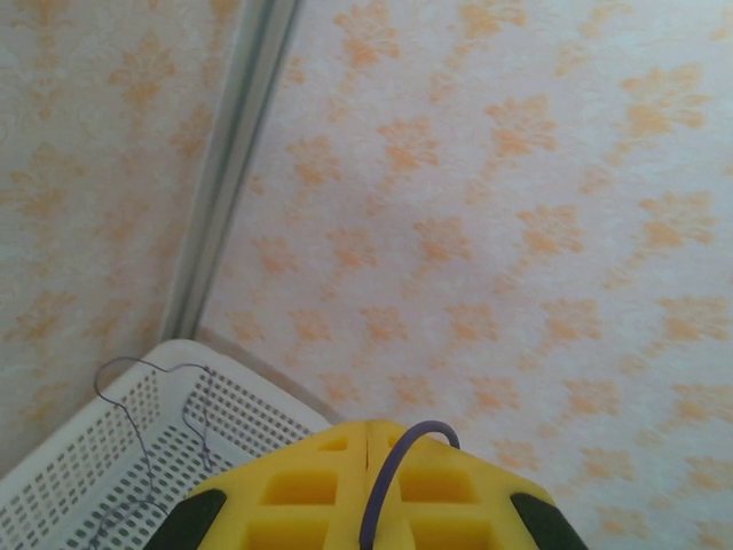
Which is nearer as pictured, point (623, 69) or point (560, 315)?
point (623, 69)

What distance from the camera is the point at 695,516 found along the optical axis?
18.81 inches

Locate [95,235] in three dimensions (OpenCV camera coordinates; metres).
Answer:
(-0.204, -0.031, 0.344)

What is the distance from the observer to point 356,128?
403 mm

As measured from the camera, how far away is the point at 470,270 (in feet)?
1.416

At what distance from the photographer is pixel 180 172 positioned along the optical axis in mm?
403

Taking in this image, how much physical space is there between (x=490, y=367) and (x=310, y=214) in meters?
0.247

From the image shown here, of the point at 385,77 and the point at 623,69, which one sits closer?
the point at 623,69

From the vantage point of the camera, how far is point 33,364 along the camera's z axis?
0.367 m

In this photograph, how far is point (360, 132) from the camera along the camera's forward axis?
40.3 cm

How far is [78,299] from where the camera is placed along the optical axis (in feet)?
1.220

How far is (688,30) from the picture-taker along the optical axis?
0.294m

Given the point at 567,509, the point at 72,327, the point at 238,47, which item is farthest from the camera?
the point at 567,509

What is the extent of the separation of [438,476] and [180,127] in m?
0.365

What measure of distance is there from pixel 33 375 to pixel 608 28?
1.700ft

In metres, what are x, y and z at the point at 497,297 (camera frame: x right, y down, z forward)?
(0.132, 0.020, 0.435)

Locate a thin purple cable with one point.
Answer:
[411,433]

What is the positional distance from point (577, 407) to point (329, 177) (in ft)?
1.134
